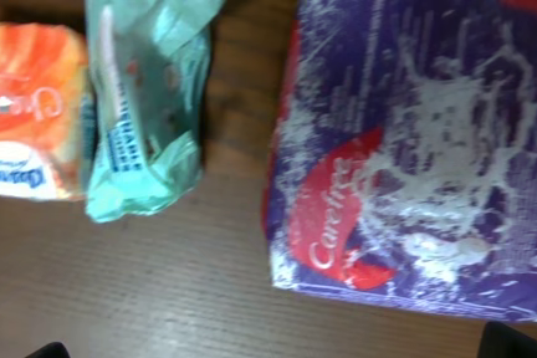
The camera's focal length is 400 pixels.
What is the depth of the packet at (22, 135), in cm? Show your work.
Physical size ≈ 7.0 cm
Endpoints: (22, 25), (22, 197)
Size in the image = 197 - 25 = 172 px
Depth = focal length × physical size / size in the image = 400 × 7.0 / 172 = 16.3 cm
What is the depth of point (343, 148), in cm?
14.2
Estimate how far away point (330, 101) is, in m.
0.14
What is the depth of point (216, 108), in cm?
19.3
